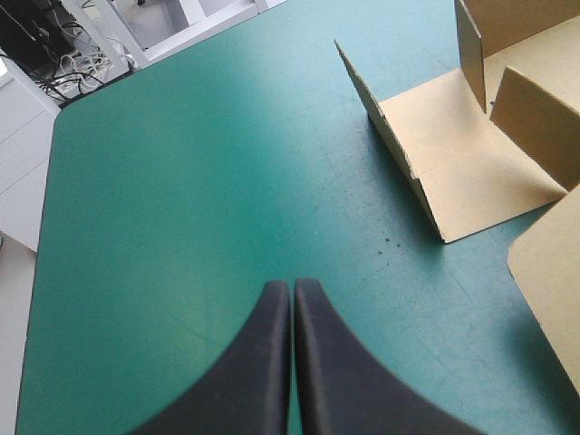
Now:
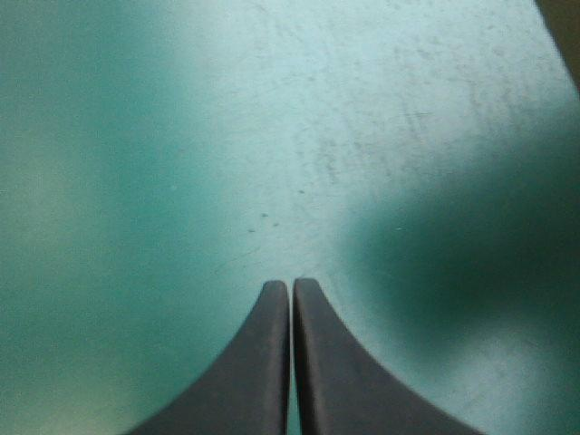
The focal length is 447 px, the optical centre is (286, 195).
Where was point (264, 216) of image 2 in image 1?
[385, 241]
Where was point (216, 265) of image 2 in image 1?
[354, 282]
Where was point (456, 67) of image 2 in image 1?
hidden
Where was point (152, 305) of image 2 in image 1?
hidden
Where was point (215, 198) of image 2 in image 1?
[345, 234]
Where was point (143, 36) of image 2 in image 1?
[276, 137]
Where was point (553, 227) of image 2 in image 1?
out of view
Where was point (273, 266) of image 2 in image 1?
[399, 277]
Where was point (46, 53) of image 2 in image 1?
[215, 162]
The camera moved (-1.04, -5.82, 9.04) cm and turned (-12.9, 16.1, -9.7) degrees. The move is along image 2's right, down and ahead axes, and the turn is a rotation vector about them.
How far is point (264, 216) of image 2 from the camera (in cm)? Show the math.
Same point in image 1: (385, 241)
Lens distortion: small
Corrected for the turn = (385, 241) rotated by (12.9, -16.1, 9.7) degrees = (257, 145)
Shift in y = 145 - 216 = -71 px
Pixels from centre = 145 - 195 = -50 px
Depth = (focal length × move down - pixels from centre × move ahead) / shift = (447 × (-5.82) - (-50) × 9.04) / (-71) = (-2601.54 - (-452)) / (-71) = -2149.54 / (-71) = 30.3 cm
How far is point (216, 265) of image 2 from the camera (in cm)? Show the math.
Same point in image 1: (354, 282)
Lens distortion: small
Corrected for the turn = (354, 282) rotated by (12.9, -16.1, 9.7) degrees = (221, 179)
Shift in y = 179 - 265 = -86 px
Pixels from centre = 179 - 195 = -16 px
Depth = (focal length × move down - pixels from centre × move ahead) / shift = (447 × (-5.82) - (-16) × 9.04) / (-86) = (-2601.54 - (-144.64)) / (-86) = -2456.9 / (-86) = 28.6 cm
